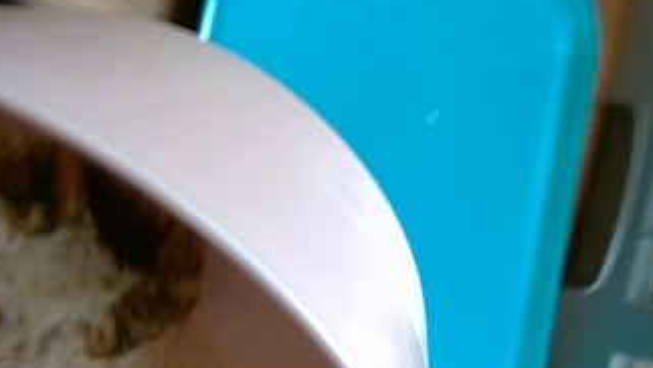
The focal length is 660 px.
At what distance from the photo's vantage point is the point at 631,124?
0.475m

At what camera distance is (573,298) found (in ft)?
1.518

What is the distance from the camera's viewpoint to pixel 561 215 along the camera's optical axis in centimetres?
43.4

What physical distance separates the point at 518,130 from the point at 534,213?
0.207 feet

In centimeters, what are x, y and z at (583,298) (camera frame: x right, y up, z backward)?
(18.7, -8.4, -45.8)

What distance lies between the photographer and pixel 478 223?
0.384 metres

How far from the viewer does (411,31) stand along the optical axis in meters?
0.325

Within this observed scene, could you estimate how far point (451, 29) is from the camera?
13.60 inches

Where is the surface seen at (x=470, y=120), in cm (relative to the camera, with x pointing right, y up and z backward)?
(8.2, 3.6, -36.7)

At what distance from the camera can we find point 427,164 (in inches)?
13.63

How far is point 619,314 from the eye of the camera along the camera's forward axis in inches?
17.24

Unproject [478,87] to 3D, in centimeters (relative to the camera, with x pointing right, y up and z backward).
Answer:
(8.7, 5.5, -36.7)

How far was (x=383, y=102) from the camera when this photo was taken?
1.043 feet
